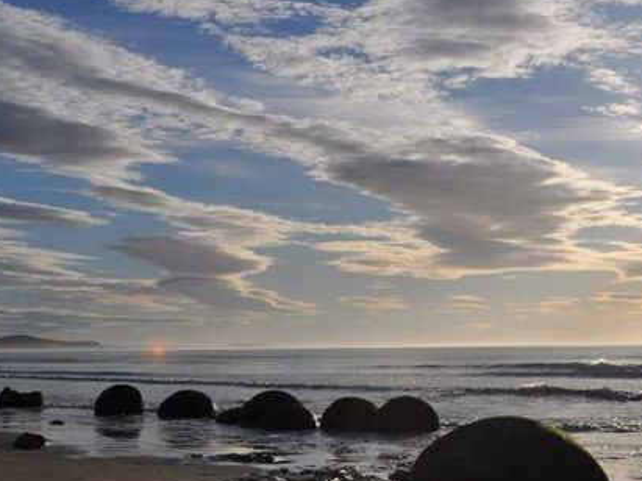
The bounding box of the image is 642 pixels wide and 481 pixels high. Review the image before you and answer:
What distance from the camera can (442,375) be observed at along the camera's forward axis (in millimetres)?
56316

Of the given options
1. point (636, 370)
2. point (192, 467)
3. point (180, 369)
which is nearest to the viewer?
point (192, 467)

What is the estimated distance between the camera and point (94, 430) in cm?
2329

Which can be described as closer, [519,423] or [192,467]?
[519,423]

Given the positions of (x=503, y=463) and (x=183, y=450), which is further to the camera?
(x=183, y=450)

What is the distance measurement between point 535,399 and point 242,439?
56.3 feet

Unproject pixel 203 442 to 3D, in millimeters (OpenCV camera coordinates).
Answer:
(-2398, 4164, 20554)

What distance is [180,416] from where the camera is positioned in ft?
89.6

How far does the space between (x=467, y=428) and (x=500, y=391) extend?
32392 millimetres

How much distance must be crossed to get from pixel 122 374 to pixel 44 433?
40.0 metres

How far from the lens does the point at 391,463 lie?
16.8m

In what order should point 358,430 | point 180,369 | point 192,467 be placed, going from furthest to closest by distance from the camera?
point 180,369, point 358,430, point 192,467

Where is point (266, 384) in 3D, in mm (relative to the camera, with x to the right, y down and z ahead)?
(-2502, 6678, 46035)

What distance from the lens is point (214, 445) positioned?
65.4 feet

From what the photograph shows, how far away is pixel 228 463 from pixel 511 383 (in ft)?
104

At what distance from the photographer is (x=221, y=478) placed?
1429 cm

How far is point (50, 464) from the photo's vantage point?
15.6 metres

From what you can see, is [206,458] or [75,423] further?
[75,423]

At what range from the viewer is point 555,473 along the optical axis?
7.96 m

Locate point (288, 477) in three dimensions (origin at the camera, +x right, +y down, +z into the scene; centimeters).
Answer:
(-47, 345, 1455)

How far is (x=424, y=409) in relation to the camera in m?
23.4

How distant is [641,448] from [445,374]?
3976 cm

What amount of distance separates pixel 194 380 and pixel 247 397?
15.3m
